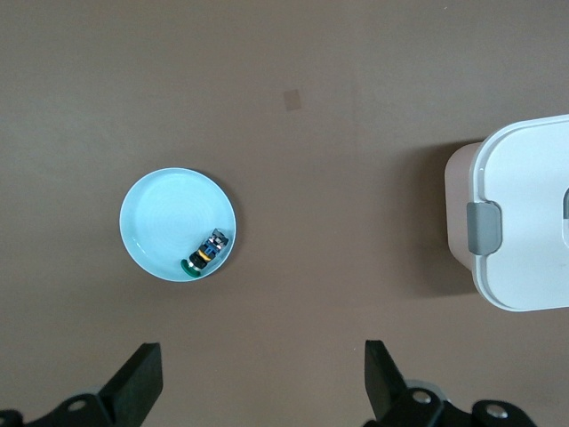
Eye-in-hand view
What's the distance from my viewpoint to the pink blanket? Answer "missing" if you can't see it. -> missing
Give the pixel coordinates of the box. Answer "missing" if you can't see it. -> <525, 222>
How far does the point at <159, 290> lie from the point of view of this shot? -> 58 centimeters
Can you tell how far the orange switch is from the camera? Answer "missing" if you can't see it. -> missing
